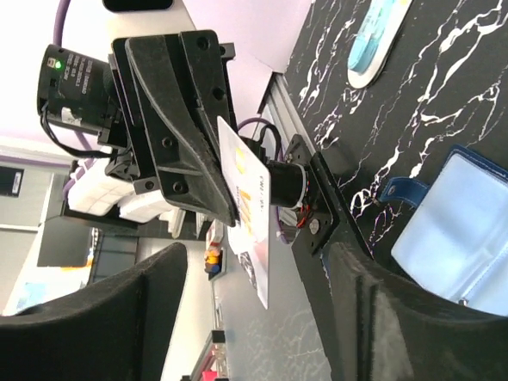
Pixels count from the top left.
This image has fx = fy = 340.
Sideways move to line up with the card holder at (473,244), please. right: 5.6 inches
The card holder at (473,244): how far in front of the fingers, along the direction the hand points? 1.6 inches
